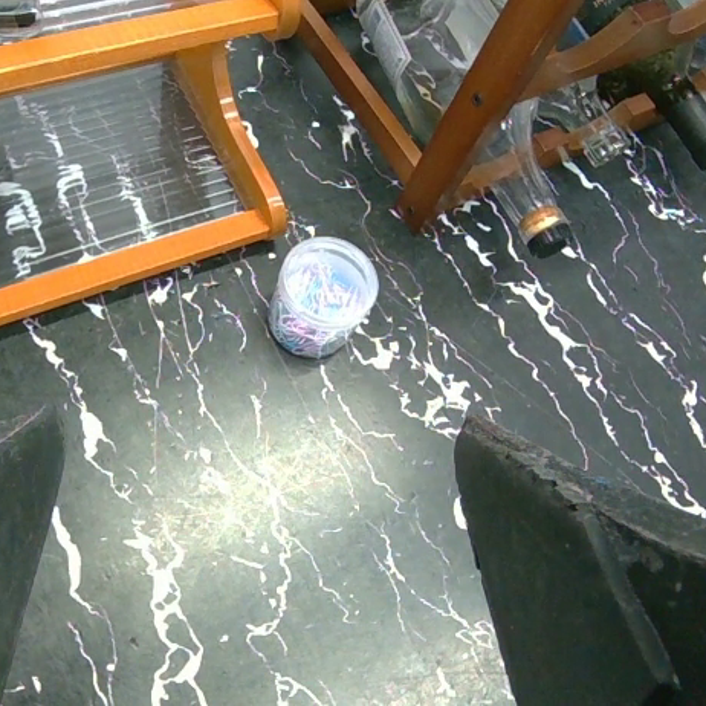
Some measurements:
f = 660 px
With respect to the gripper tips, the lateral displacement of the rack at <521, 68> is 135 mm right.
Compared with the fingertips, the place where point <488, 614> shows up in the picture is lower.
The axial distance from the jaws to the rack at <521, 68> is 246 mm.
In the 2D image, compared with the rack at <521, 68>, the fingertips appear lower.
